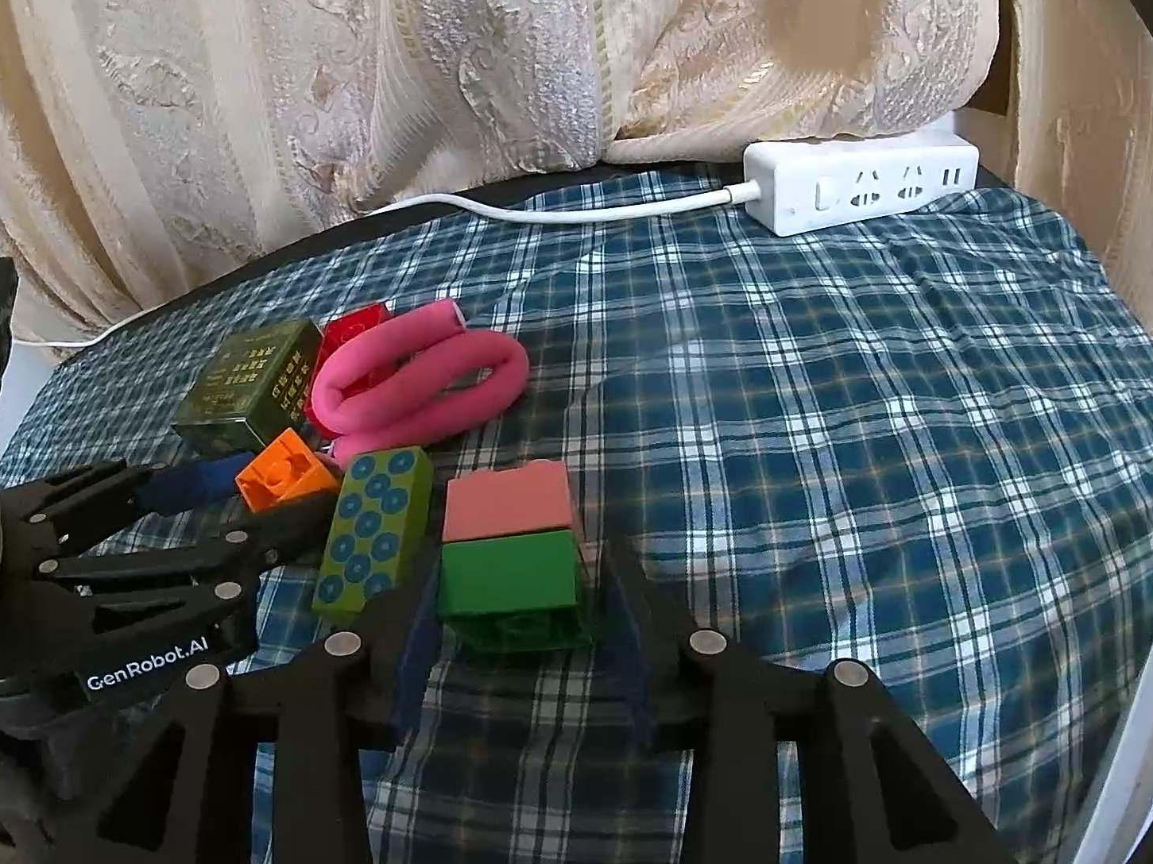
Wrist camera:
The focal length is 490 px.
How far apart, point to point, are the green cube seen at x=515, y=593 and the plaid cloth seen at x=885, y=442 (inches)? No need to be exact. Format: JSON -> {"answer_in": 5}
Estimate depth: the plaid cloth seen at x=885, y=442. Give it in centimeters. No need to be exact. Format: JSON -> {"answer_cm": 13}
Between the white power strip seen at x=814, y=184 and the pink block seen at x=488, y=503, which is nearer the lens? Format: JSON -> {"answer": "pink block"}
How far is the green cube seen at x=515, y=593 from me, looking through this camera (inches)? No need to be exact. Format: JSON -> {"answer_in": 4}
